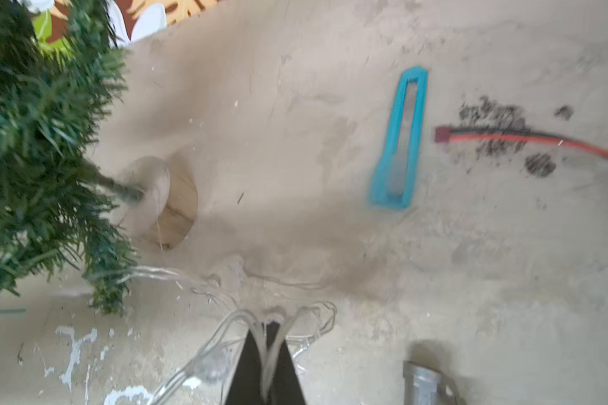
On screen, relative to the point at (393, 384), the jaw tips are higher.
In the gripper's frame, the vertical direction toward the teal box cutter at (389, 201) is down.
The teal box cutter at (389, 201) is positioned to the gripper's right.
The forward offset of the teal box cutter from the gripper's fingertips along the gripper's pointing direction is 0.149 meters.
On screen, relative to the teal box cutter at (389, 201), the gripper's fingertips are lower.
